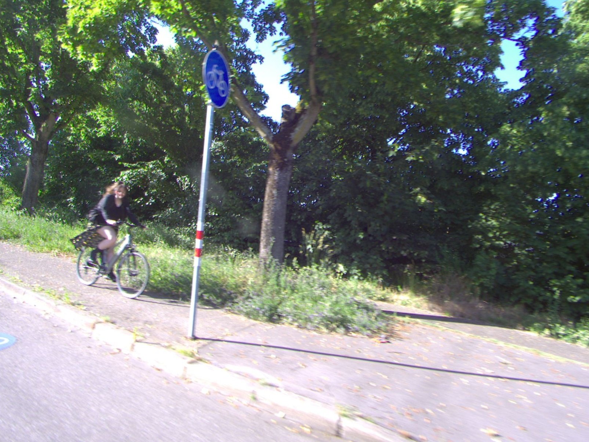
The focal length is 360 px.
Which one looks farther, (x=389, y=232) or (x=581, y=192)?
(x=389, y=232)

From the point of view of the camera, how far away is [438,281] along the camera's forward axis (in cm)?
924

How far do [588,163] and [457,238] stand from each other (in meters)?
3.26

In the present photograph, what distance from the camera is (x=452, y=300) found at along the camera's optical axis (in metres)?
8.40

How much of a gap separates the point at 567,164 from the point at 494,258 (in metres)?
2.97

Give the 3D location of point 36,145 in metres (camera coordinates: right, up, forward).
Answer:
(-9.21, 2.59, 12.92)

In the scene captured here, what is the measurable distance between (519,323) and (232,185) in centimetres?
881

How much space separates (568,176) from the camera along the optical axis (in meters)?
8.33

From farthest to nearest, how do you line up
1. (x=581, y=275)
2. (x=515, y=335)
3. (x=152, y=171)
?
(x=152, y=171) > (x=581, y=275) > (x=515, y=335)

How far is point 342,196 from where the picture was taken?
940 centimetres

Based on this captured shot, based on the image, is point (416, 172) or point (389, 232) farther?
point (416, 172)

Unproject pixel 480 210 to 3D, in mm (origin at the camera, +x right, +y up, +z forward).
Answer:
(5190, 289, 10231)

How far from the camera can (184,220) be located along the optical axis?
511 inches

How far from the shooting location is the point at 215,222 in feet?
41.0

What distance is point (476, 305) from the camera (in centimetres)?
785

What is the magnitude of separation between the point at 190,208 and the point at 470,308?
31.3 feet

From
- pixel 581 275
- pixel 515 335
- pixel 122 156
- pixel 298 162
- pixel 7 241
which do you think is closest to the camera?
pixel 515 335

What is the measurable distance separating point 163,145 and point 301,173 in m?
6.23

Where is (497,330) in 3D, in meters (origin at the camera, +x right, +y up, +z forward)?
(3.76, -1.95, 6.73)

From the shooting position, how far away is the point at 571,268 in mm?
7634

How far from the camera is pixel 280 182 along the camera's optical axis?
6.86 m

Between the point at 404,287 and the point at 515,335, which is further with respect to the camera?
the point at 404,287

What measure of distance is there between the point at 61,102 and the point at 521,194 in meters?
14.0
